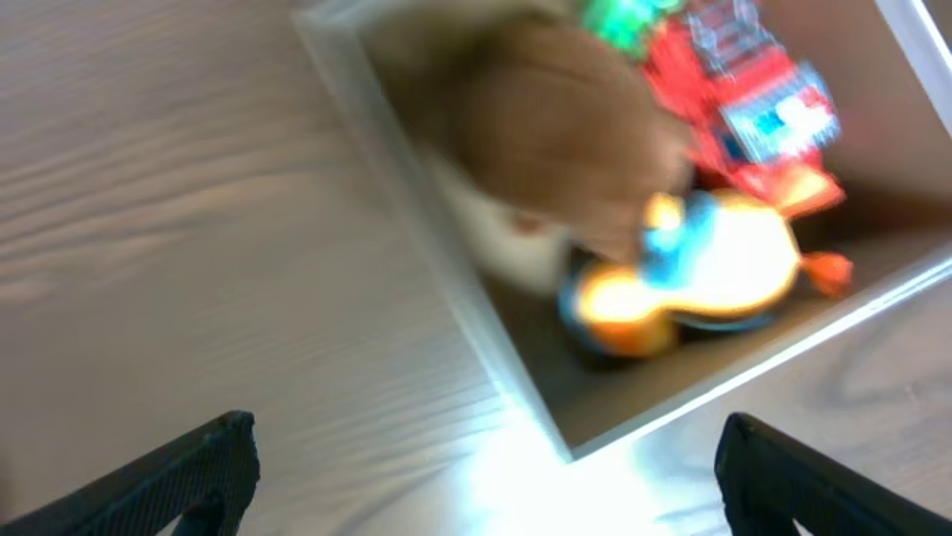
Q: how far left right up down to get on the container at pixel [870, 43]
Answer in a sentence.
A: Go 15.0 centimeters to the right and 6.9 centimeters up.
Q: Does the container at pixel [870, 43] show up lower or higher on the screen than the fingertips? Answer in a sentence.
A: In the picture, the container at pixel [870, 43] appears higher than the fingertips.
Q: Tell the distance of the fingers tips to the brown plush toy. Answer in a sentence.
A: The brown plush toy is 14.6 centimeters away.
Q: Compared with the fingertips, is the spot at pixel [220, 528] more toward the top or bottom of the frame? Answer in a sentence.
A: The spot at pixel [220, 528] is nearer the bottom of the frame than the fingertips.
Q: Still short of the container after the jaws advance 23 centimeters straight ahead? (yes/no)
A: no
